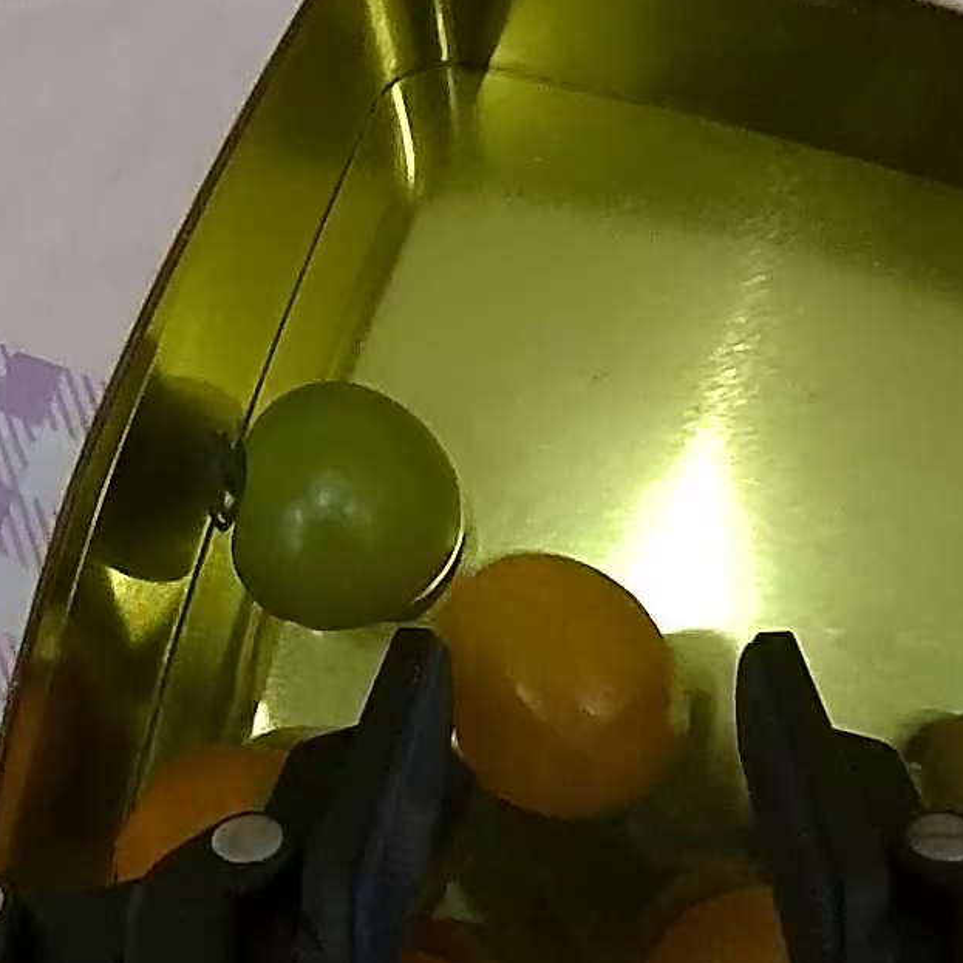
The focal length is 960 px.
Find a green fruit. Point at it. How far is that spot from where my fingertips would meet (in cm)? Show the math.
Where the fingertips would meet: pixel (591, 663), depth ≈ 13.1 cm
Green fruit: pixel (347, 534), depth ≈ 13.2 cm
Forward = object depth - fingertip depth = 13.2 - 13.1 = 0.1 cm
Right of the fingertips ≈ -3.5 cm
Down from the fingertips ≈ -1.8 cm
Straight-line distance = √(forward² + right² + down²) = √(0.1² + (-3.5)² + (-1.8)²) = 3.9 cm
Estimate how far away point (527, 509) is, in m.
0.164
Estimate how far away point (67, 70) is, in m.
0.193
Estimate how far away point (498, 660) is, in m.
0.128
